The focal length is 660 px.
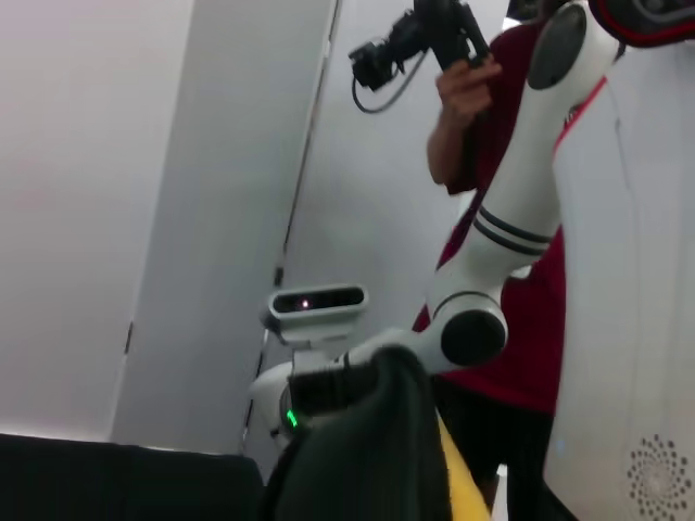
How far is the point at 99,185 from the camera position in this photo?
0.81 metres

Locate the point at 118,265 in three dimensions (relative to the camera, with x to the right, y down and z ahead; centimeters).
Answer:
(-27.5, 0.2, 82.5)

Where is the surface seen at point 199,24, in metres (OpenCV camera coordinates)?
(-0.288, -0.489, 1.361)

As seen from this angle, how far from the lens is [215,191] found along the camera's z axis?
1377 millimetres

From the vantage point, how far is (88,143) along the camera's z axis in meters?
0.80

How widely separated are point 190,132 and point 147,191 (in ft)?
1.92

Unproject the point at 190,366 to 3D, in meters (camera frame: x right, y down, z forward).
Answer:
(-0.314, 0.216, 1.392)

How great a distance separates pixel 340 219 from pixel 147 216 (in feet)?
2.02

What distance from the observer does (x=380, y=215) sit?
1.41m

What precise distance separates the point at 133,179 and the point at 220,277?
572 mm

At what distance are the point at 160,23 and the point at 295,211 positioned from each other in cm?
61.5

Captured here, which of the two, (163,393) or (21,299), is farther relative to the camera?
(163,393)

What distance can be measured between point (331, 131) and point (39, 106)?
2.325 ft

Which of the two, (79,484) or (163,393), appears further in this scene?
(163,393)

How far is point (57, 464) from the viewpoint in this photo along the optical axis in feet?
2.54

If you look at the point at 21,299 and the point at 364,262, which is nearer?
the point at 21,299

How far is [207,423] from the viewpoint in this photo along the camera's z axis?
1.43 m

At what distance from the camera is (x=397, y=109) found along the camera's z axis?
1.40 m

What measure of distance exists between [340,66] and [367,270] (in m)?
0.43

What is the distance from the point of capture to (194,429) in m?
1.42

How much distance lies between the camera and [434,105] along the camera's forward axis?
4.634ft
